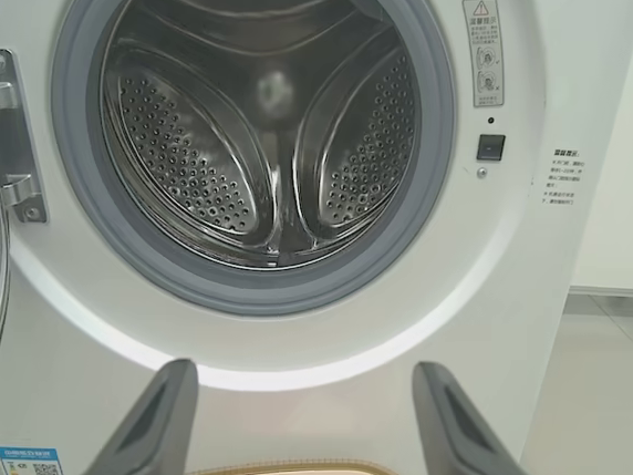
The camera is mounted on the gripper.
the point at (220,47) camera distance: 496 millimetres.
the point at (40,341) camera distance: 493 millimetres.
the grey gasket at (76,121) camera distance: 452 millimetres.
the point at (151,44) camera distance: 489 millimetres.
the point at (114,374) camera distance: 509 millimetres.
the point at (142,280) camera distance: 496 millimetres.
